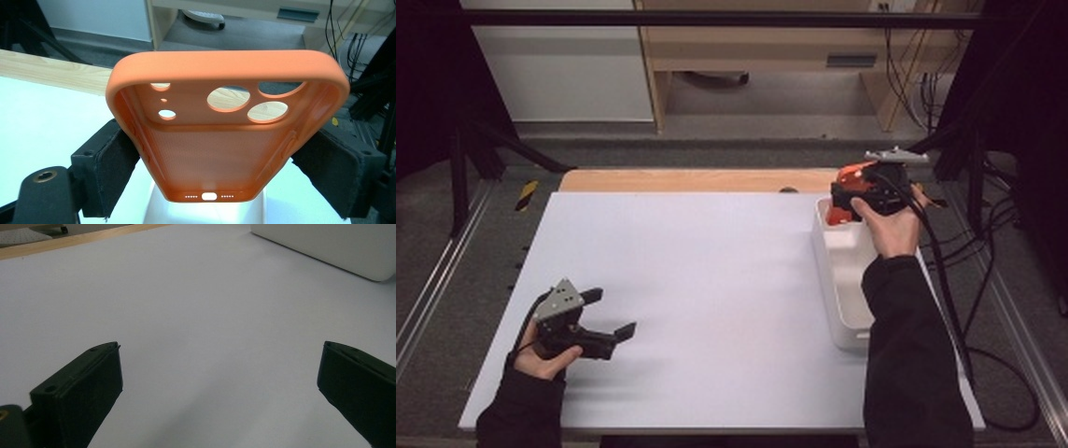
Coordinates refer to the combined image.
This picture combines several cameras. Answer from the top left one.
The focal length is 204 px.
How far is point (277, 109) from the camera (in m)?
0.36
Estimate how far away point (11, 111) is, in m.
0.34
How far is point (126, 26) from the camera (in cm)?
138.4
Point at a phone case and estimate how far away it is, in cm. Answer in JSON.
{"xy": [219, 140], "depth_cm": 9.0}
